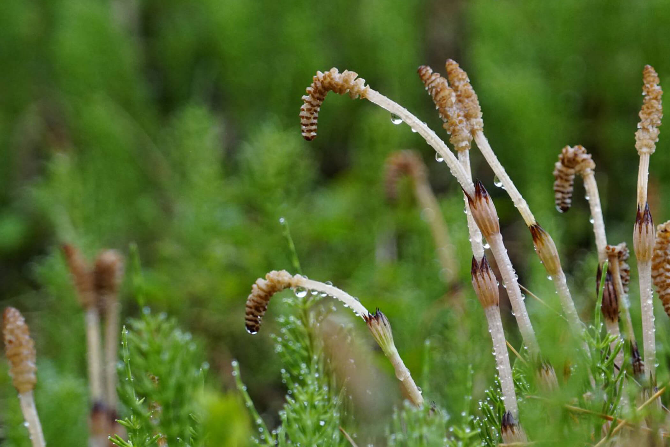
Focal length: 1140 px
camera range to the pale white stalk at (470,191) - 35.1 cm
